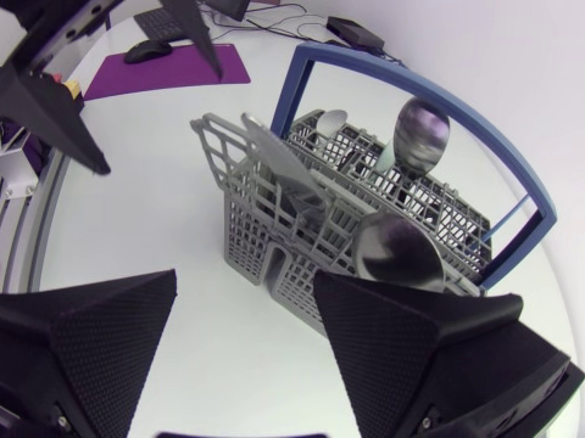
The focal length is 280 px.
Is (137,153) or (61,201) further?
(137,153)

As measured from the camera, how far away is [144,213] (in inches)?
11.47

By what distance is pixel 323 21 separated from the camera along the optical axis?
3.247ft

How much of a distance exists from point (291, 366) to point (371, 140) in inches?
8.89

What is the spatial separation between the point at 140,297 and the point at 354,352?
67 mm

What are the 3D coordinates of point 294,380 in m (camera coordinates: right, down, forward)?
(0.007, 0.150, 0.227)

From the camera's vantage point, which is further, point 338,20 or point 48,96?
point 338,20

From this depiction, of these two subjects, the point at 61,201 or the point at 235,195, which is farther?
the point at 61,201

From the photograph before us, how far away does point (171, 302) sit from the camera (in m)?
0.10

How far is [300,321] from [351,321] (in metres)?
0.19

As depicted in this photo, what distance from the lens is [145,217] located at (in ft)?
0.95

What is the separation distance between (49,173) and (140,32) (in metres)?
0.70

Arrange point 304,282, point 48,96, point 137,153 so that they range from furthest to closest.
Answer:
1. point 137,153
2. point 304,282
3. point 48,96

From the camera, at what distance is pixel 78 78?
1.449 ft

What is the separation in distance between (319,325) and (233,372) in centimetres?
9.1

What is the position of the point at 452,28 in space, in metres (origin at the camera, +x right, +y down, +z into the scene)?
(0.489, -0.522, 0.554)

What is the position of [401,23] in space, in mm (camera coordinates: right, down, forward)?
(408, -652, 726)

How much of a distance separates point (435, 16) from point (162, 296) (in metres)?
0.94

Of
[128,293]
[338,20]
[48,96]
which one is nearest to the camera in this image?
[128,293]

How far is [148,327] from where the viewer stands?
3.01 inches

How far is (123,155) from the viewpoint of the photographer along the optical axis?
1.102 ft

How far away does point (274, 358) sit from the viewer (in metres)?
0.24

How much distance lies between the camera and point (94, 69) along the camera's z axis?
471mm
